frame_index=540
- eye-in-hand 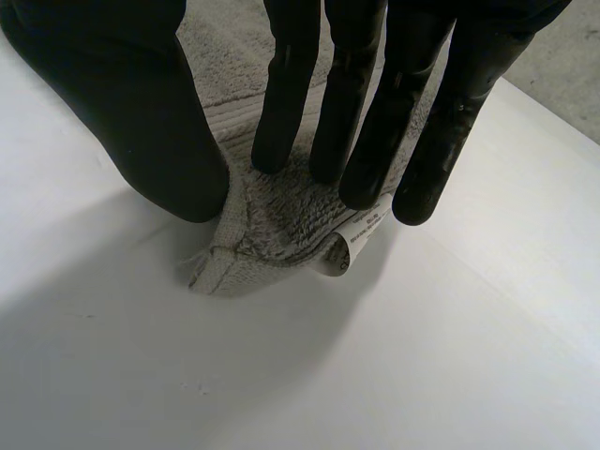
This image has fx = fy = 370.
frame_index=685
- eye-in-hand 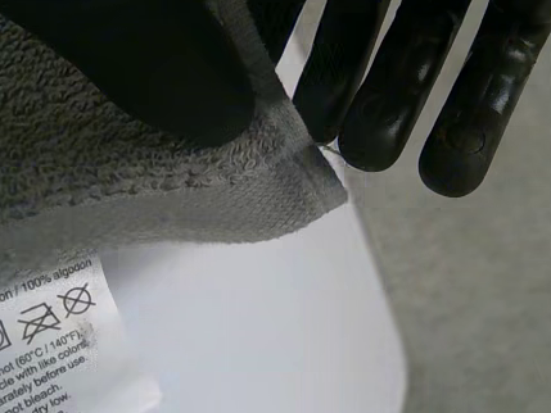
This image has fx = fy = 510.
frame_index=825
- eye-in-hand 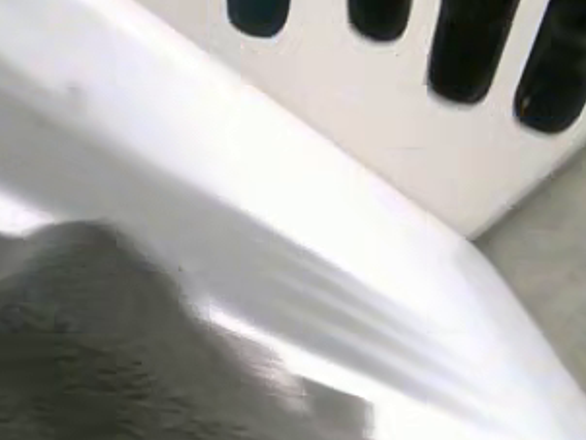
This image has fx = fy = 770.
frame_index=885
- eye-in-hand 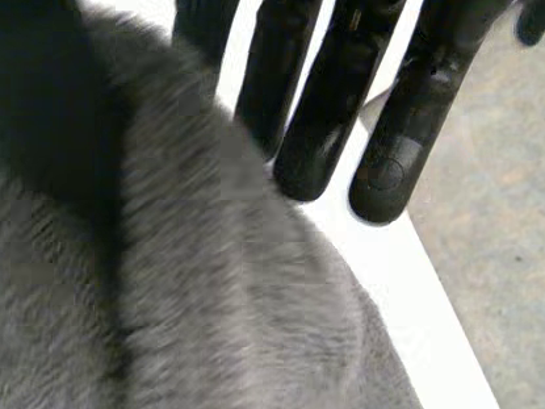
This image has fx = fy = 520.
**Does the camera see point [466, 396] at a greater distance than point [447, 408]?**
yep

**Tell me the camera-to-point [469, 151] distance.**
around 78.1 cm

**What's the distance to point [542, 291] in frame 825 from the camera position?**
around 81.3 cm

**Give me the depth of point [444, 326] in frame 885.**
around 61.4 cm

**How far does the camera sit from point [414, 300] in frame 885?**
around 57.0 cm

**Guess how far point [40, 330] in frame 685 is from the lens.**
around 18.4 cm

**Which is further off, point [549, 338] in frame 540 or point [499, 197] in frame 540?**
point [499, 197] in frame 540

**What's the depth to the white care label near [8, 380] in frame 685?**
around 17.1 cm

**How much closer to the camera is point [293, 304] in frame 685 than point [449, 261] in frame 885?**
36.5 cm

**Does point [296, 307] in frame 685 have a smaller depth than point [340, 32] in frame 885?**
nope

